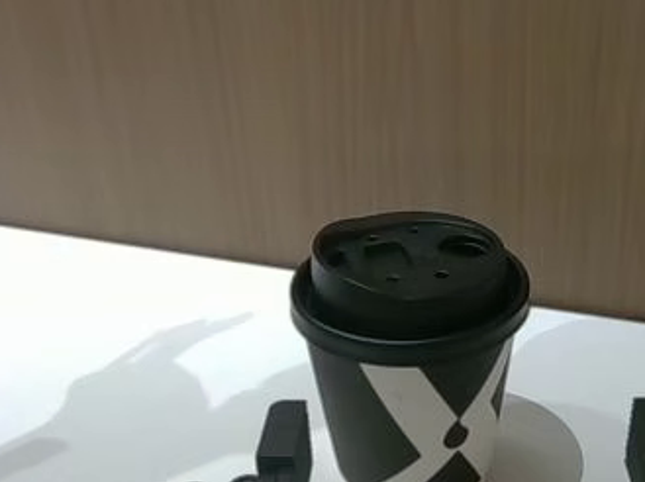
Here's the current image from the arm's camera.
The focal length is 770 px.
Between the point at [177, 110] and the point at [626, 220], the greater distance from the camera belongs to the point at [177, 110].
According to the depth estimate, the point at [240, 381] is 16 inches from the camera.
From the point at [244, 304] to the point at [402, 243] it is 8 inches.
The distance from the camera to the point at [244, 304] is 19 inches.
